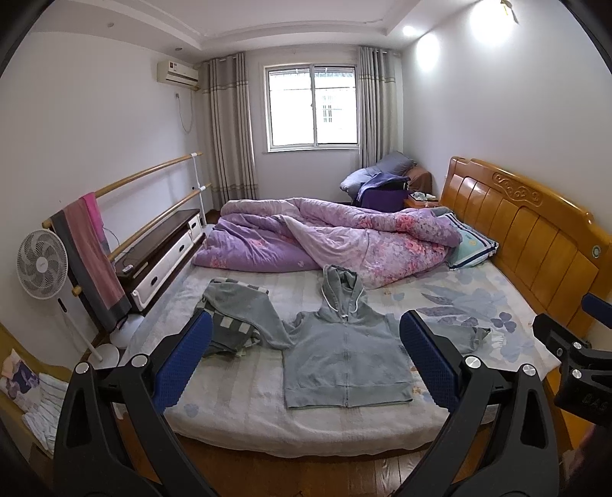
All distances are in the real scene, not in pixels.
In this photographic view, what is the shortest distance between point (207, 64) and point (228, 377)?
3.956m

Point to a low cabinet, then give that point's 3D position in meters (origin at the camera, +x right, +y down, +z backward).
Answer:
[160, 249], at (-1.416, 0.028, -1.964)

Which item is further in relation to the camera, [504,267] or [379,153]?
[379,153]

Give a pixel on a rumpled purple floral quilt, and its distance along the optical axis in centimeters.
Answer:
[329, 237], 138.6 centimeters

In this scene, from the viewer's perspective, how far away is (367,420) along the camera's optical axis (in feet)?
1.839

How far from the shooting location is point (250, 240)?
1508 millimetres

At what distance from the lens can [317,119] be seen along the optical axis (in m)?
3.253

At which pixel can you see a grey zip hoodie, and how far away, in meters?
(344,360), 0.779 meters

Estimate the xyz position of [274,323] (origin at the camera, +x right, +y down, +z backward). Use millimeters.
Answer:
(-126, 312, -907)

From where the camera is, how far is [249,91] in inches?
115.81

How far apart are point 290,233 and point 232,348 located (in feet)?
2.943

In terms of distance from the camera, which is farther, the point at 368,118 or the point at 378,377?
the point at 368,118

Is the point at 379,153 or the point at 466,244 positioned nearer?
the point at 466,244

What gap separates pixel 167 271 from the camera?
1.981 m

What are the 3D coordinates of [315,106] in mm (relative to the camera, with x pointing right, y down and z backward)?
(144, -2150, -3143)

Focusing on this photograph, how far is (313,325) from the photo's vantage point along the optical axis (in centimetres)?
94.2

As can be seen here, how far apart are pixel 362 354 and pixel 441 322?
0.414 metres

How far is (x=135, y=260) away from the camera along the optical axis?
65.00 inches

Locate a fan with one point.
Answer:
[40,263]

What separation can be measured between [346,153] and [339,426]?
11.440 ft

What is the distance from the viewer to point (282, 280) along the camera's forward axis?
1.243 metres
